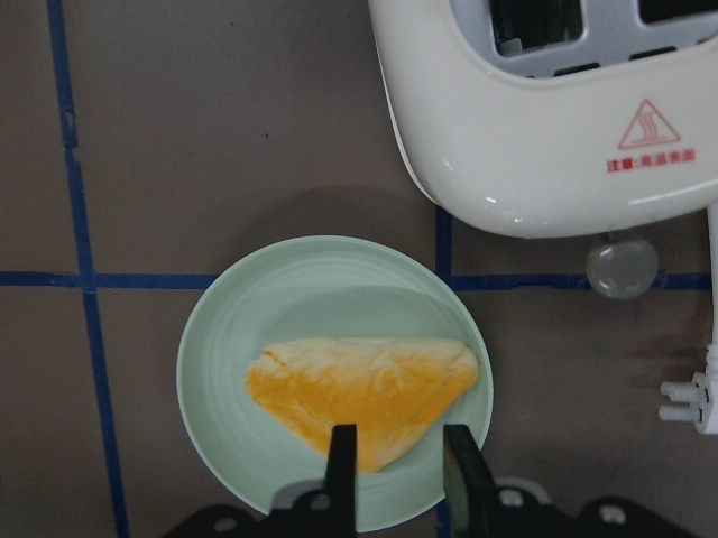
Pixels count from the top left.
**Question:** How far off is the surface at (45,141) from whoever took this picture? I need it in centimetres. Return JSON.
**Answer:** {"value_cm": 36.4}

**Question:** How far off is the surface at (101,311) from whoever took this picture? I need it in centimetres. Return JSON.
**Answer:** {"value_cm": 38.6}

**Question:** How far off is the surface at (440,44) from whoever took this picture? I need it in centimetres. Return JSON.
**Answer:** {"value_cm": 19.4}

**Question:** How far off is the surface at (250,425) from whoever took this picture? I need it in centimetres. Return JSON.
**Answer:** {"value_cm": 38.7}

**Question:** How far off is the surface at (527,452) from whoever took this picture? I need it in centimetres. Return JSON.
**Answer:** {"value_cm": 38.7}

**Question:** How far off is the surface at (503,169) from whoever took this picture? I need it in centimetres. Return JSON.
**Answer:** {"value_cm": 19.6}

